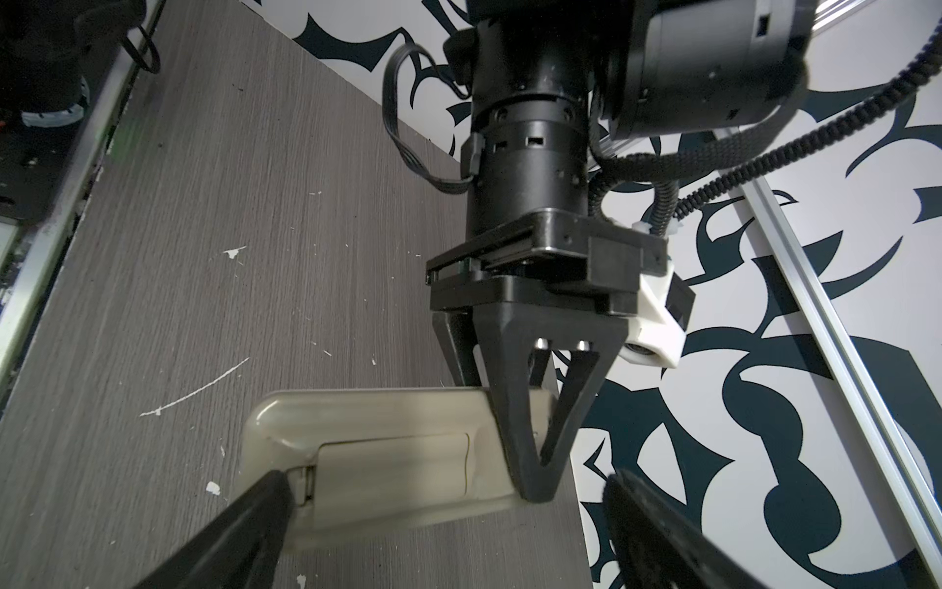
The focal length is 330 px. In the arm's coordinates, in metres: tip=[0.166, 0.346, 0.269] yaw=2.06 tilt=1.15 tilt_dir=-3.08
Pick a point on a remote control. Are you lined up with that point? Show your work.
Remote control: at (388, 459)
Where the gripper would land, going straight down: (382, 488)
Offset right in the image ≈ 0.000 m
Offset up in the image ≈ 0.008 m
Image right, in the arm's axes = (cos(yaw), sin(yaw)) = (cos(2.06), sin(2.06)) = (-0.470, 0.883)
Image up, in the arm's axes = (-sin(yaw), cos(yaw)) = (-0.883, -0.470)
Move = offset right × image right + offset up × image up = 0.000 × (-0.470, 0.883) + 0.008 × (-0.883, -0.470) = (-0.007, -0.004) m
Target = tip + move = (0.166, 0.346) + (-0.007, -0.004) = (0.159, 0.342) m
Length of the move = √((-0.007)² + (-0.004)²) = 0.008 m
Lined up (within 0.02 m)? 0.008 < 0.02, so yes
